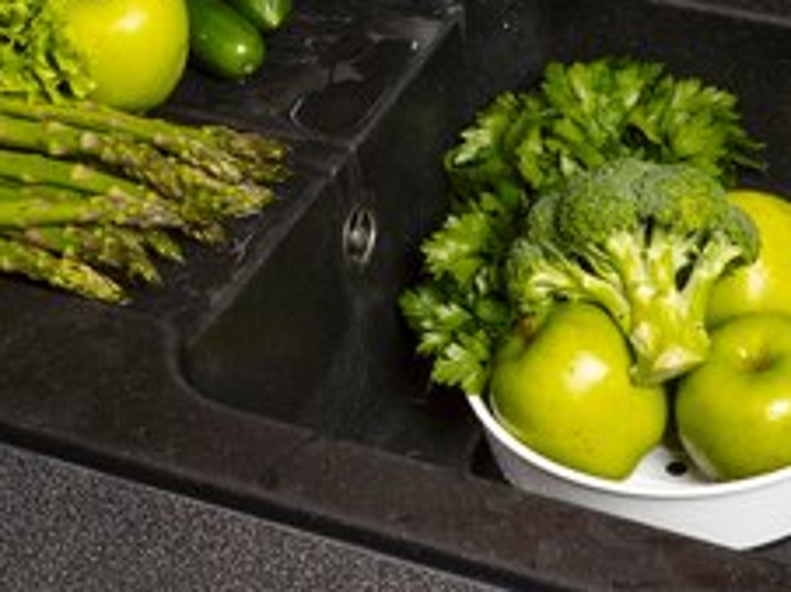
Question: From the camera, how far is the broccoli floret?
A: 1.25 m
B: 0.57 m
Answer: A: 1.25 m

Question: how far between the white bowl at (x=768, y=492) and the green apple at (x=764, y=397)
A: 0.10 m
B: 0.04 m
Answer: B: 0.04 m

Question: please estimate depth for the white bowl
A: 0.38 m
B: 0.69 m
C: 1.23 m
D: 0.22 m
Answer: C: 1.23 m

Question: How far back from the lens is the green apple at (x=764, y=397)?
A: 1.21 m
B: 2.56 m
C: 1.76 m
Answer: A: 1.21 m

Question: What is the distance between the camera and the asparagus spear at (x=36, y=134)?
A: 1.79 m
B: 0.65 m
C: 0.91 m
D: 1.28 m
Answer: D: 1.28 m

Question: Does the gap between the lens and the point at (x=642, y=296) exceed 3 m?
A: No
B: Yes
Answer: A: No

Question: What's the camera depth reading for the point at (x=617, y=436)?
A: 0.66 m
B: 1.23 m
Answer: B: 1.23 m

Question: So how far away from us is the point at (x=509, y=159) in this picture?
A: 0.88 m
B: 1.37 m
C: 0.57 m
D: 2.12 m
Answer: B: 1.37 m

